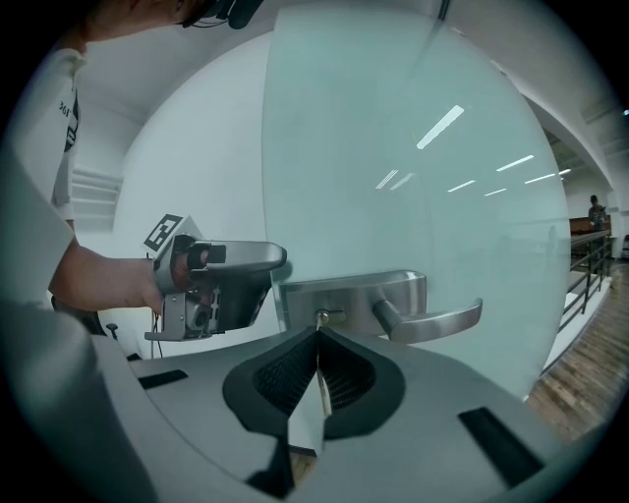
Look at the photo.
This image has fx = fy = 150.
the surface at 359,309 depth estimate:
15.3 centimetres
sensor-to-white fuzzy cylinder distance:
Can't see any white fuzzy cylinder
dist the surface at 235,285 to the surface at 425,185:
26.3 centimetres
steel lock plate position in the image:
349,296
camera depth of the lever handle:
9.9 centimetres
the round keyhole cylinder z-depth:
15.2 centimetres
